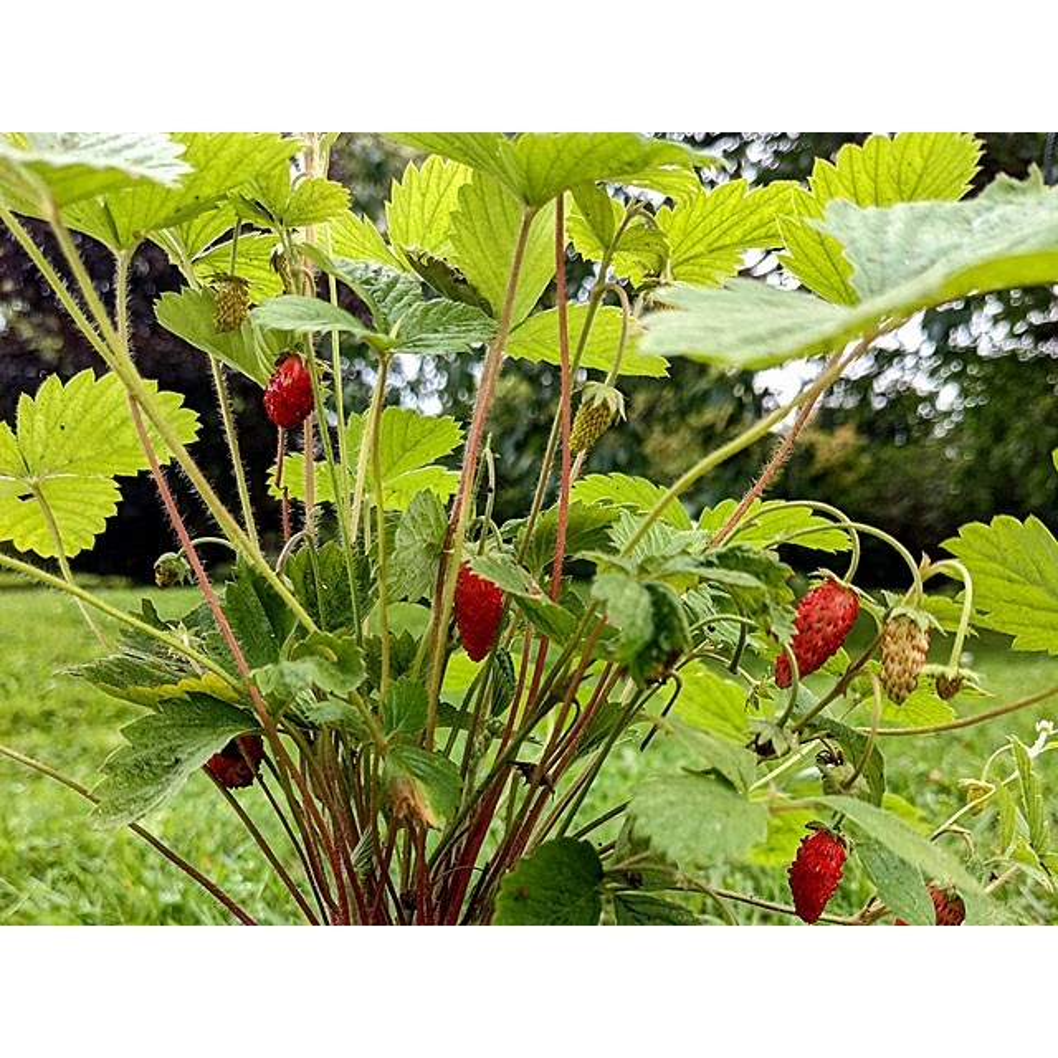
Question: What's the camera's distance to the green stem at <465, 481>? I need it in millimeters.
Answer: 287 millimeters

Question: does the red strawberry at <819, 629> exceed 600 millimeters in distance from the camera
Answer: No

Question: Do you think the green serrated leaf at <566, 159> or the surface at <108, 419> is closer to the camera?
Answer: The green serrated leaf at <566, 159>

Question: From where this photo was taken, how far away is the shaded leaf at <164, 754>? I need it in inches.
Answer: 11 inches

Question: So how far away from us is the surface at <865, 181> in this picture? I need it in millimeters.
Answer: 299 millimeters

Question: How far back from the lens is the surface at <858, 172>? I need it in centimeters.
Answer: 30 centimeters

